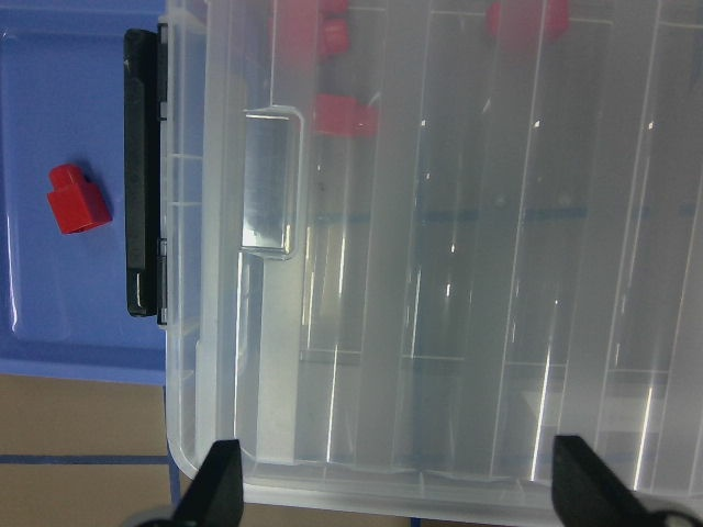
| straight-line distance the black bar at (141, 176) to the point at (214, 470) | 22.8 cm |
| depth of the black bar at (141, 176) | 30.6 cm |
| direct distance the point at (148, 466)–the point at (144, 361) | 11.2 cm |
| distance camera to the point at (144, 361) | 47.4 cm |
